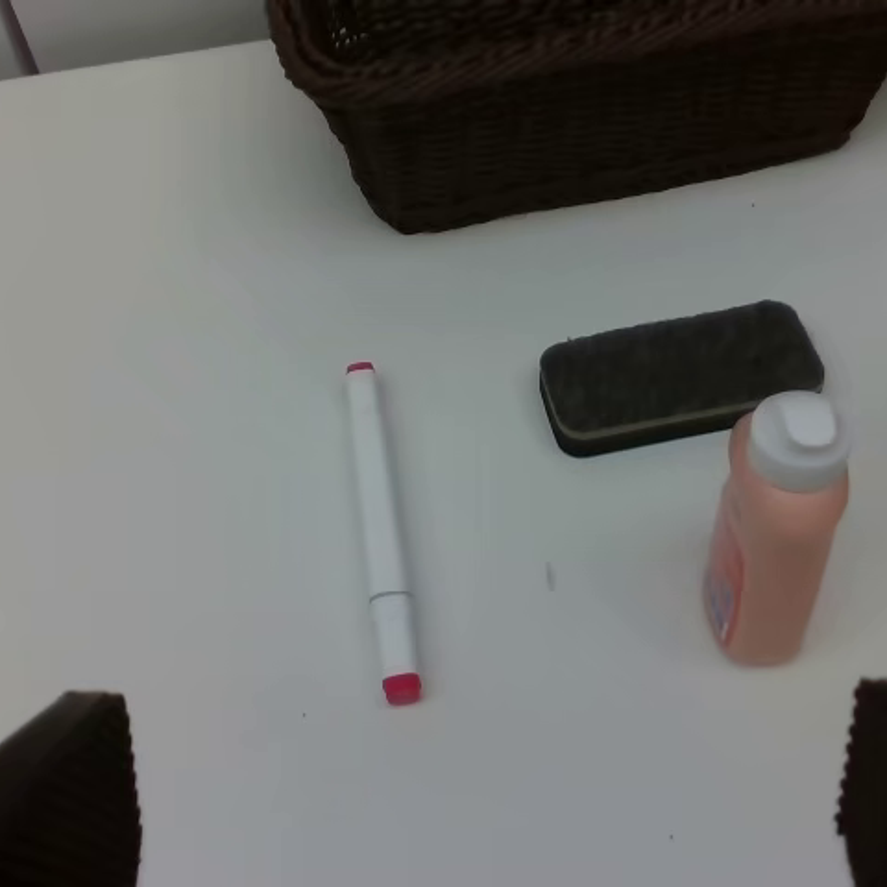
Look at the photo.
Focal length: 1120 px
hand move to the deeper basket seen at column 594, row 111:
right: 6.0 centimeters, up: 1.9 centimeters, forward: 40.7 centimeters
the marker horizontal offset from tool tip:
left: 2.8 centimeters
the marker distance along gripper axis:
26.9 centimeters
